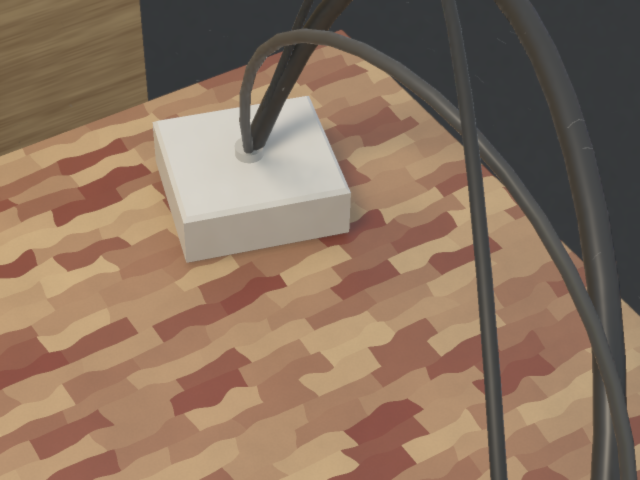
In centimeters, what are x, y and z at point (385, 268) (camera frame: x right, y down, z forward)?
(3.1, 1.3, 66.6)

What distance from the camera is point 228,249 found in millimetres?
665

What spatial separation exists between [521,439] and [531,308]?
7.5 centimetres

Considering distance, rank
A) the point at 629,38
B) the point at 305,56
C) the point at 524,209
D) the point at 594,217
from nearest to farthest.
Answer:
the point at 524,209 → the point at 594,217 → the point at 305,56 → the point at 629,38

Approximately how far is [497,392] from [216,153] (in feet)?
1.16

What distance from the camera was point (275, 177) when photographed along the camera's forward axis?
2.182 feet

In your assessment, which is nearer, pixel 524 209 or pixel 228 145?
pixel 524 209

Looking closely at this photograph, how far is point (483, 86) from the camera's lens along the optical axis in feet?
6.94

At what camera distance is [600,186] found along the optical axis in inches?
18.14

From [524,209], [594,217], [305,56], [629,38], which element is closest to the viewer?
[524,209]

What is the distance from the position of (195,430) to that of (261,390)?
0.04 m

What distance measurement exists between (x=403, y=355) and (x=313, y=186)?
92mm

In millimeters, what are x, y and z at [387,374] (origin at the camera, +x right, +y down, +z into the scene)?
(30, 59, 621)

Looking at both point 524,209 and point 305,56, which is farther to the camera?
point 305,56

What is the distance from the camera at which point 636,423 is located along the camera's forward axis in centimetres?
60.5

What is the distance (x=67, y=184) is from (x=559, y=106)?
11.99 inches

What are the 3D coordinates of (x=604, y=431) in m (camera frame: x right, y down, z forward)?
(0.085, 0.057, 0.426)

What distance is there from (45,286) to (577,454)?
25.1 centimetres

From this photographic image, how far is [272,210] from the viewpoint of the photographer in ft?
2.15

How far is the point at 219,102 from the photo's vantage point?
748 mm

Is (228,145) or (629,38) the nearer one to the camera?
(228,145)

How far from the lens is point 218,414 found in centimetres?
60.4

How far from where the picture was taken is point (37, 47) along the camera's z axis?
1.07 metres
